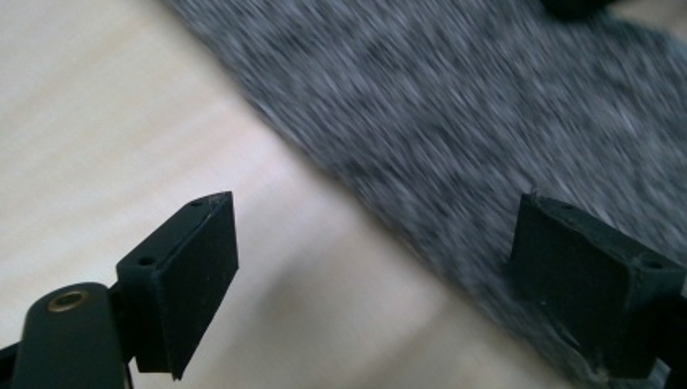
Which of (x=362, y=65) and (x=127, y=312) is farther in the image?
(x=362, y=65)

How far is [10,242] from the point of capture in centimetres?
14.5

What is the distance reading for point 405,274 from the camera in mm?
144

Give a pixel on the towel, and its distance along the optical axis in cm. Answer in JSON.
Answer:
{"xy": [486, 104], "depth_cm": 15.4}

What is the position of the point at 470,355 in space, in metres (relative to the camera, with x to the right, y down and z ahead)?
(0.050, 0.063, 0.138)

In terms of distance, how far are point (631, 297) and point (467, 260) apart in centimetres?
7.7

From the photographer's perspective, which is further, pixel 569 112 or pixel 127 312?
pixel 569 112

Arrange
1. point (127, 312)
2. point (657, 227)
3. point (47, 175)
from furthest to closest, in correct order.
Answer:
point (47, 175) → point (657, 227) → point (127, 312)

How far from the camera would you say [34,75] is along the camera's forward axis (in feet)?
0.53

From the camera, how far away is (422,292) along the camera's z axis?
143 millimetres

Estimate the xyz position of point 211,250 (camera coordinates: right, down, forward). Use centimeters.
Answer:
(-3.3, 1.4, 8.6)

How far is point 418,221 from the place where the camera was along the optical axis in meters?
0.14

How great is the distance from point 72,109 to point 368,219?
0.14m

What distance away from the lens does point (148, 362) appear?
0.228ft

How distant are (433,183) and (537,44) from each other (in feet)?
0.27

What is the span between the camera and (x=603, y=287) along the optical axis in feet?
0.23

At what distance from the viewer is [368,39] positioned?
15.9 cm

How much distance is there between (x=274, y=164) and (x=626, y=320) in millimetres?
127
